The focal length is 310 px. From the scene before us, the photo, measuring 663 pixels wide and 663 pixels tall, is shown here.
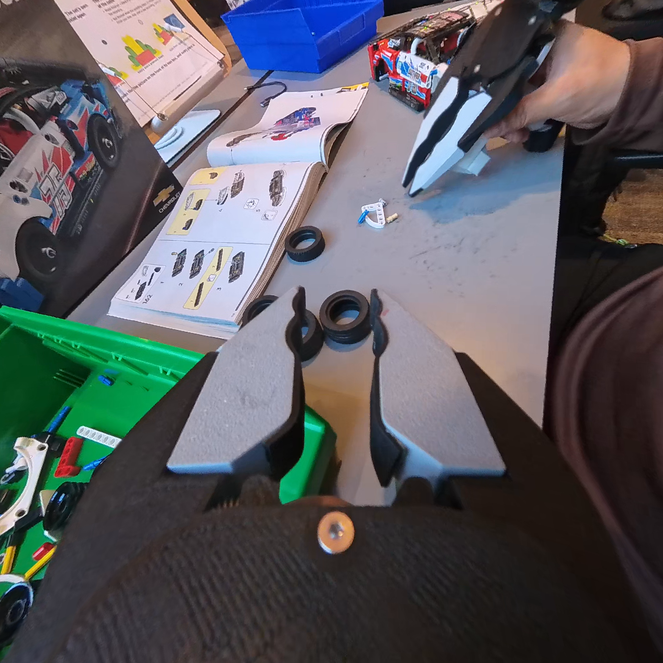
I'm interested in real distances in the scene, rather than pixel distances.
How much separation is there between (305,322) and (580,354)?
21.6 cm

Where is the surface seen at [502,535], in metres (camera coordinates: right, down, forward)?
(0.028, 0.033, 0.051)

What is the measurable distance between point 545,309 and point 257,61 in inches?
33.34

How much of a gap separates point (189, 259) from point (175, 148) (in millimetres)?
364

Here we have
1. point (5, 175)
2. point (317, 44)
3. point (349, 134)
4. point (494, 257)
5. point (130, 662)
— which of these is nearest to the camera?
point (130, 662)

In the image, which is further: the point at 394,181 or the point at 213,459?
the point at 394,181

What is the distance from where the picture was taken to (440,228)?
29.9 cm

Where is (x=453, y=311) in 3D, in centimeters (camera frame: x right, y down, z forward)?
(10.1, -1.8, 24.9)

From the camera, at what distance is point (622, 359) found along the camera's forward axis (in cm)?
18.8

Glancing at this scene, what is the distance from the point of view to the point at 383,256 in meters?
0.301

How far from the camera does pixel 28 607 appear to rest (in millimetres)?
206

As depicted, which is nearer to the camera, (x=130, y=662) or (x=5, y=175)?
(x=130, y=662)

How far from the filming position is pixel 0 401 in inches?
10.54

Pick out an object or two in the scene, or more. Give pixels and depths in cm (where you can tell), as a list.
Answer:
- open instruction book [227, 239]: 35.5 cm
- blue bin [310, 14]
- beam [373, 213]: 33.8 cm
- green parts bin [93, 353]

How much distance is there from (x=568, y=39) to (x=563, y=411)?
290 mm

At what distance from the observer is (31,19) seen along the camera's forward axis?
0.290 meters

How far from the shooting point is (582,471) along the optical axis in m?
0.188

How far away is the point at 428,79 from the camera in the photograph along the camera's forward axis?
394 millimetres
